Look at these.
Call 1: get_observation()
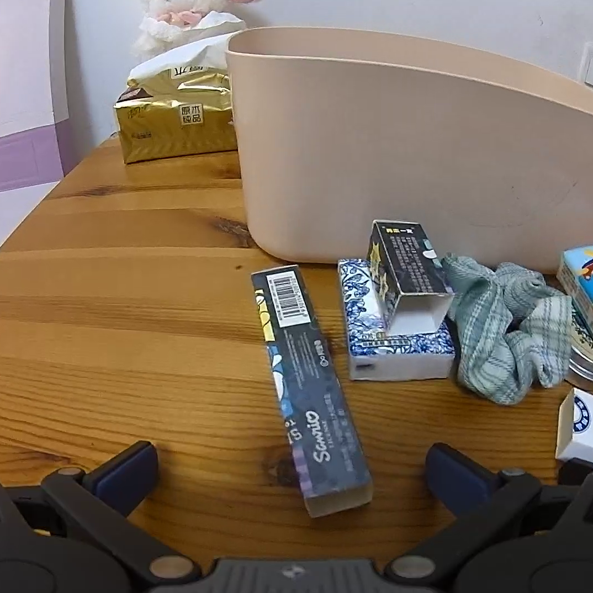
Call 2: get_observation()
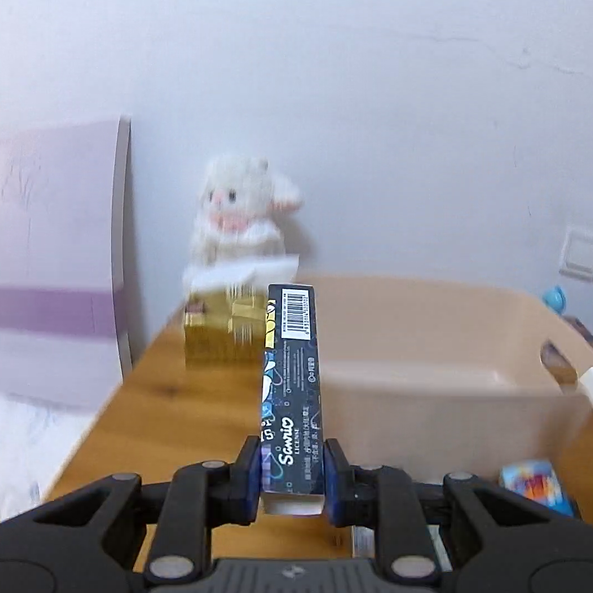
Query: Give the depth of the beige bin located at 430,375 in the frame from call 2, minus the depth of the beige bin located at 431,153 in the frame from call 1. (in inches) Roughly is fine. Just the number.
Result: 13
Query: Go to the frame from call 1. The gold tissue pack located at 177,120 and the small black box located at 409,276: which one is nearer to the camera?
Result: small black box
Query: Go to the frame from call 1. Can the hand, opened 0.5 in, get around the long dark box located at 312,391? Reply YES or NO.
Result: NO
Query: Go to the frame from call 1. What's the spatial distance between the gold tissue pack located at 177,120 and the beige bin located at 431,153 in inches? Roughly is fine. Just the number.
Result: 10
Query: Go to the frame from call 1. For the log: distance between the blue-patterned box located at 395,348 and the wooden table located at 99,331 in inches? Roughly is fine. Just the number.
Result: 6
